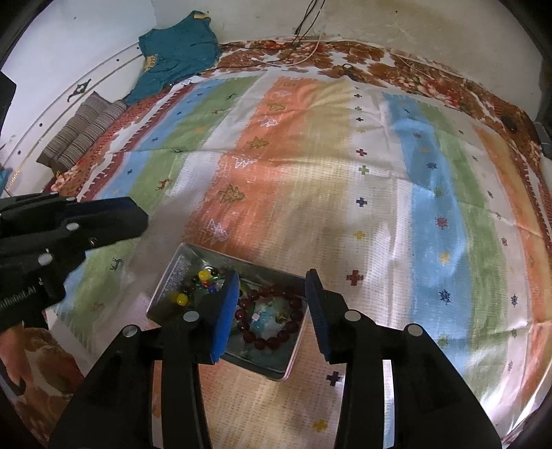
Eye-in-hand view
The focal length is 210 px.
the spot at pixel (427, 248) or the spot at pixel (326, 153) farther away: the spot at pixel (326, 153)
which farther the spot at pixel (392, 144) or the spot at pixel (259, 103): the spot at pixel (259, 103)
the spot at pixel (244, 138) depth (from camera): 384 millimeters
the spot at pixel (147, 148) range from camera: 410 millimeters
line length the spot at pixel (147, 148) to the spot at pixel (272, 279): 434 millimeters
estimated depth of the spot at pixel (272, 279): 203 millimeters
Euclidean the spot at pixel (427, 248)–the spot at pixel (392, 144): 214 millimeters
